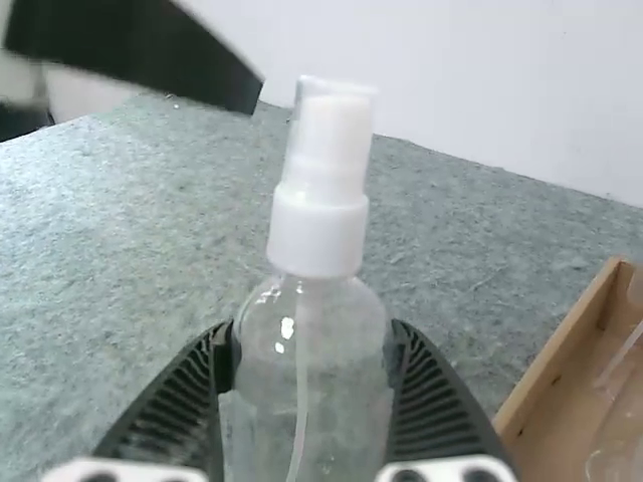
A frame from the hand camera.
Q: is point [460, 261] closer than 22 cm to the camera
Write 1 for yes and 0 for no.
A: 0
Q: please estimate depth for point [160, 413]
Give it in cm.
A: 9.1 cm
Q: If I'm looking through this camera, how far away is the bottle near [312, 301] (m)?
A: 0.108 m
